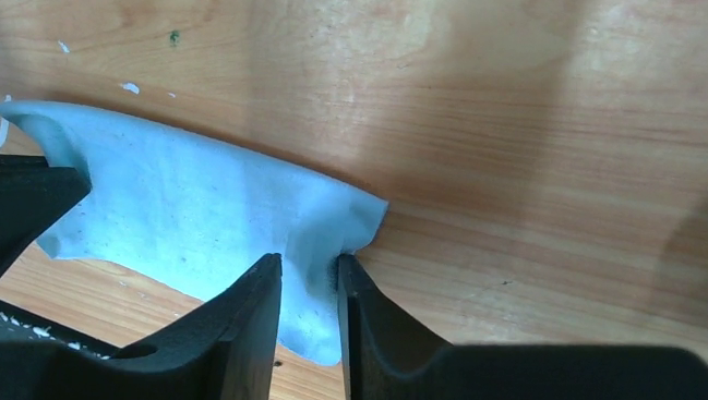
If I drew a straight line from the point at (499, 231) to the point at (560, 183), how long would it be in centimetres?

~2.0 centimetres

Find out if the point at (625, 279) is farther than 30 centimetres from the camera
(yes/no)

no

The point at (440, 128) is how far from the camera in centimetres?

~12.0 centimetres

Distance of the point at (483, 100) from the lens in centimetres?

~11.4 centimetres

